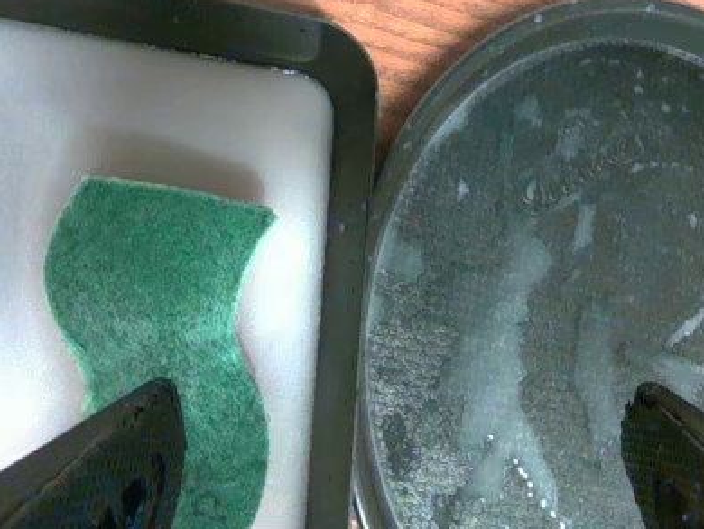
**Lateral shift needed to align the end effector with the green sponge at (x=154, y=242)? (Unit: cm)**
Left by 8.0 cm.

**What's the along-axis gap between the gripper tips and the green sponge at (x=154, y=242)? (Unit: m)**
About 0.092 m.

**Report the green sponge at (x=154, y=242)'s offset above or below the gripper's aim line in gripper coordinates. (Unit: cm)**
Down by 2.1 cm.

